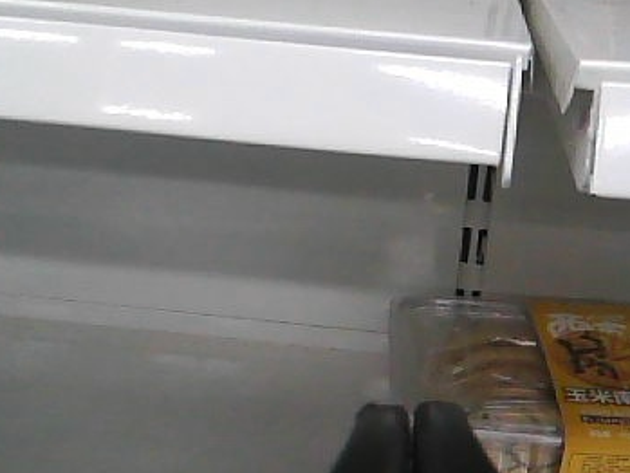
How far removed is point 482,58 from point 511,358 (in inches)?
11.40

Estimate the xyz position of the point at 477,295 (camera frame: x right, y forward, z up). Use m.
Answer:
(0.120, 0.652, -0.043)

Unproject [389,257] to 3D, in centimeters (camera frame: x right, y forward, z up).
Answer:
(5.4, 65.4, -1.5)

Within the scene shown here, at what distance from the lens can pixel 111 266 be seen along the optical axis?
69.9cm

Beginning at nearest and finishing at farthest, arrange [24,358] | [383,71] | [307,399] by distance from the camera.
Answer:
1. [383,71]
2. [307,399]
3. [24,358]

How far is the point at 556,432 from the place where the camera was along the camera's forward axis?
0.43m

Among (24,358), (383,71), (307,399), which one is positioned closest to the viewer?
(383,71)

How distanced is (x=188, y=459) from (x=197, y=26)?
1.202 ft

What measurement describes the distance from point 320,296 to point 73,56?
0.43 m

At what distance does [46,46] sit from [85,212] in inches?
17.27

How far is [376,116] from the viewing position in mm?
247

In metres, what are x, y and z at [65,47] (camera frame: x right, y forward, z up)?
(-0.068, 0.259, 0.052)

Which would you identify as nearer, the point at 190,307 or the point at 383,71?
the point at 383,71

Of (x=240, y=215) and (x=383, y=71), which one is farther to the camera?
(x=240, y=215)

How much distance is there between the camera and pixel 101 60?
0.26 metres

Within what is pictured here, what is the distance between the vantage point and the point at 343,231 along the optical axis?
25.72 inches

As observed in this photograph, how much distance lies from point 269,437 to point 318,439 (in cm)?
3.1

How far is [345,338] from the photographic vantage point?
683 millimetres

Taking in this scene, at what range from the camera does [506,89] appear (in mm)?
241

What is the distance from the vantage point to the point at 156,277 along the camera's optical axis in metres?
0.69

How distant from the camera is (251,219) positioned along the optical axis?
66.3 cm

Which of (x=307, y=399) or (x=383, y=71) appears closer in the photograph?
(x=383, y=71)

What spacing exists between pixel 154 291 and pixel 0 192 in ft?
0.43
